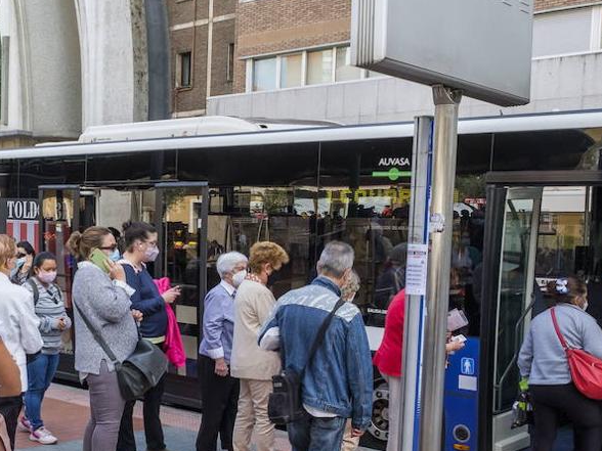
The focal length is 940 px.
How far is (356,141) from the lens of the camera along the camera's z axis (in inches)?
331

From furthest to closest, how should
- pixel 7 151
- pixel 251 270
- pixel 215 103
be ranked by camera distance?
pixel 215 103
pixel 7 151
pixel 251 270

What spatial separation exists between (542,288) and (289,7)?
18.4 m

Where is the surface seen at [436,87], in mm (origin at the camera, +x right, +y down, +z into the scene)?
(764, -786, 5540)

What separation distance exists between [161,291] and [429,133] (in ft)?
9.20

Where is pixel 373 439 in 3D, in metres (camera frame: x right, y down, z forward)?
(0.65, 1.93, 8.53)

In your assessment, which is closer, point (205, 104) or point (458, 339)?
point (458, 339)

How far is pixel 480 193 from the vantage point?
25.1 feet

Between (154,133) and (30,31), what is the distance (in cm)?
2274

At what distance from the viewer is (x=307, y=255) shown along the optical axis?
8664 mm

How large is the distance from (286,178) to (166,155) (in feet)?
5.62

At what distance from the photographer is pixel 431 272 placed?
18.2 feet

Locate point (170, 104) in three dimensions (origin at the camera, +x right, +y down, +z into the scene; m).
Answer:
(-4.20, -3.89, 30.13)

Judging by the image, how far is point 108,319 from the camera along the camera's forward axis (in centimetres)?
603

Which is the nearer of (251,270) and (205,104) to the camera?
(251,270)

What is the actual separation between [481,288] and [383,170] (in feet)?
4.54

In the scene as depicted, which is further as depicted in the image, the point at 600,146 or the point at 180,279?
the point at 180,279

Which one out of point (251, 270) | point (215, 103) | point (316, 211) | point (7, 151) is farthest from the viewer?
point (215, 103)

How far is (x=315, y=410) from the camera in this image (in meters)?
5.25

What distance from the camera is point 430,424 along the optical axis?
5.40 meters

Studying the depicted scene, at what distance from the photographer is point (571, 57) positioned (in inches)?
775

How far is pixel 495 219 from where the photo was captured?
7.53 meters

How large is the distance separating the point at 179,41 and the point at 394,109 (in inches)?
406
